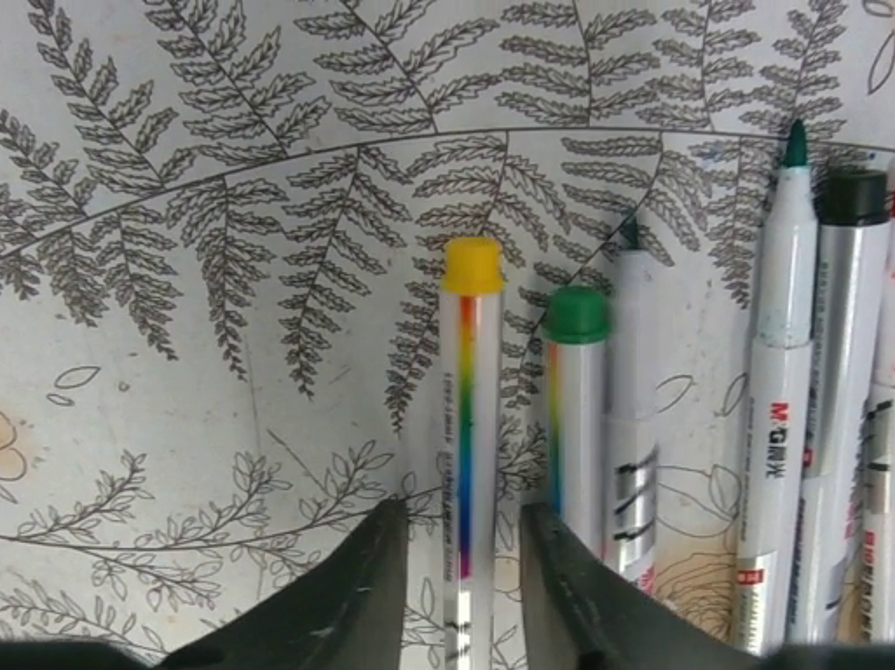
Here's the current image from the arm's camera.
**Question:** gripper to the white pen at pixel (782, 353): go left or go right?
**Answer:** right

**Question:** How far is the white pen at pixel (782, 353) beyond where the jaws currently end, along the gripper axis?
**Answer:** roughly 0.5 inches

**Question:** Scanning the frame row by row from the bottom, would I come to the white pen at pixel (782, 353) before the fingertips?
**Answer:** no

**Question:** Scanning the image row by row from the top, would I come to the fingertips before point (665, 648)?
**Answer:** yes

